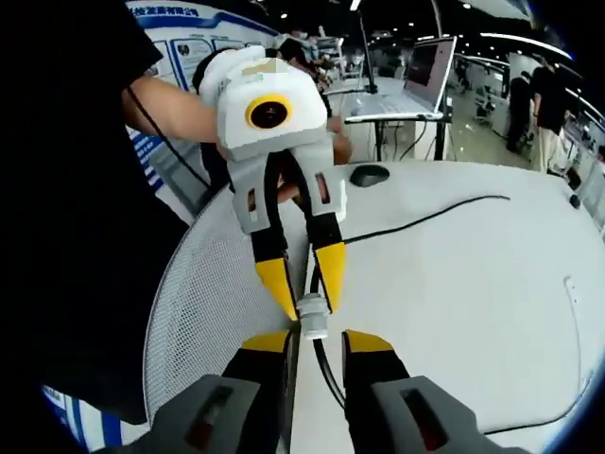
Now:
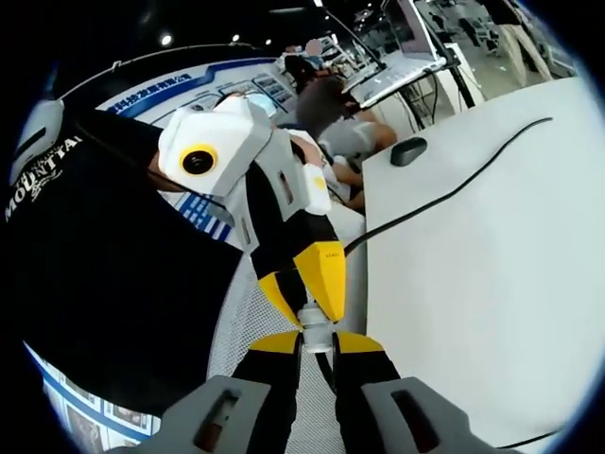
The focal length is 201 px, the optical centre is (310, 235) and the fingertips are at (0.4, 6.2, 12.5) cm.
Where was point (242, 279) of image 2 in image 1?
[187, 254]
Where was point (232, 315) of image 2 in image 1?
[173, 293]
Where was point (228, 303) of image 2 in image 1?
[169, 278]
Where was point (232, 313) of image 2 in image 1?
[173, 291]
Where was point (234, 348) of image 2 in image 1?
[174, 331]
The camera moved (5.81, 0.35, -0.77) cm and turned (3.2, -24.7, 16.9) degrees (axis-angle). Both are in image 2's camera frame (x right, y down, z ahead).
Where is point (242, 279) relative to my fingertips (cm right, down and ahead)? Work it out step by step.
Same point in image 1: (187, 254)
Lens distortion: too large to triangulate
Depth by eye ≈ 26.4 cm
Right of the camera ≈ -9.5 cm
Down from the camera ≈ 6.2 cm
From the fingertips = (right, down, depth) − fingertips = (-9.5, 6.2, 26.4) − (0.4, 6.2, 12.5) = (-9.9, 0.0, 13.9) cm
Between the fingers? no
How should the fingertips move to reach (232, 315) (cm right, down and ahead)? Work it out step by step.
Same point in image 1: (173, 293)
Lens distortion: too large to triangulate
Depth by eye ≈ 22.8 cm
Right of the camera ≈ -10.0 cm
Down from the camera ≈ 10.3 cm
From the fingertips = (right, down, depth) − fingertips = (-10.0, 10.3, 22.8) − (0.4, 6.2, 12.5) = (-10.4, 4.1, 10.3) cm
Between the fingers? no
